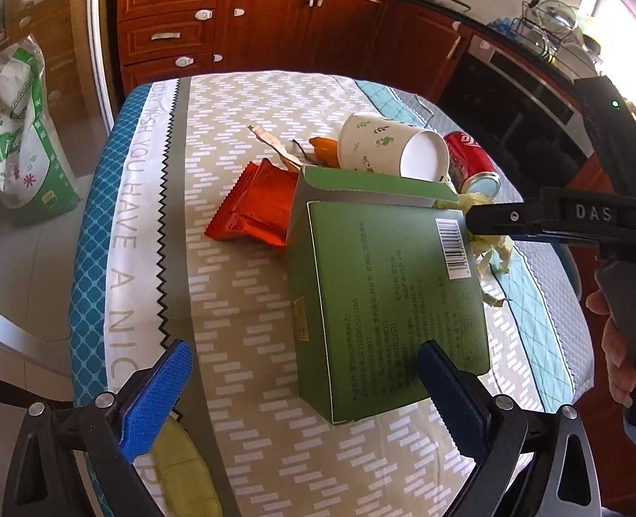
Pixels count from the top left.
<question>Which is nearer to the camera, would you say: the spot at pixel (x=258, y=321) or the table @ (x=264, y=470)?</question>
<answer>the table @ (x=264, y=470)</answer>
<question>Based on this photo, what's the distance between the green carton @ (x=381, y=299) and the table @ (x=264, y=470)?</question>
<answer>11.5 cm</answer>
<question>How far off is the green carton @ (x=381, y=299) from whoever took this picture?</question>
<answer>11.6 cm</answer>
